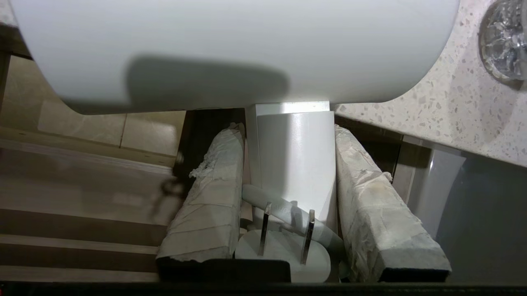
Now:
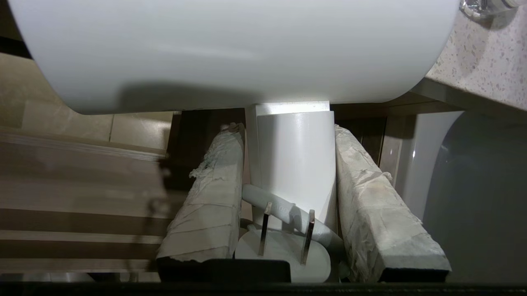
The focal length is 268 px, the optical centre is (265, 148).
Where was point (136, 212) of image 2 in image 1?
[143, 219]
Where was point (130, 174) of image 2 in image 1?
[139, 181]
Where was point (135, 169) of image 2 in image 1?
[144, 176]
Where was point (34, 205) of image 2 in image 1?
[46, 208]
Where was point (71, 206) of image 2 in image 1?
[81, 210]
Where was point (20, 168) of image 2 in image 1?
[34, 172]
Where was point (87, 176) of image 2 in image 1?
[98, 181]
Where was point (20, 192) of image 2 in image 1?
[34, 194]
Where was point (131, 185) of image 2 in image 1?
[139, 191]
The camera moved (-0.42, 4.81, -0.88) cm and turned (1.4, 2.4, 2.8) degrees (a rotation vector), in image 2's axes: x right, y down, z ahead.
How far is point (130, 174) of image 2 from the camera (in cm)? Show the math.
In image 1: (139, 181)
Lens distortion: small
With the camera's turn undone = (139, 181) rotated by (-1.4, -2.4, -2.8) degrees = (127, 195)
Shift in y = 195 − 174 = 21 px
Pixels from centre = 195 − 148 = 47 px
Depth = (focal length × move down − pixels from centre × move ahead) / shift = (268 × 4.81 − 47 × (-0.88)) / 21 = (1289.08 − (-41.36)) / 21 = 1330.44 / 21 = 63.4 cm
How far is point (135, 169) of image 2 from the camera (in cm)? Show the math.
In image 1: (144, 176)
Lens distortion: small
With the camera's turn undone = (144, 176) rotated by (-1.4, -2.4, -2.8) degrees = (132, 190)
Shift in y = 190 − 169 = 21 px
Pixels from centre = 190 − 148 = 42 px
Depth = (focal length × move down − pixels from centre × move ahead) / shift = (268 × 4.81 − 42 × (-0.88)) / 21 = (1289.08 − (-36.96)) / 21 = 1326.04 / 21 = 63.1 cm
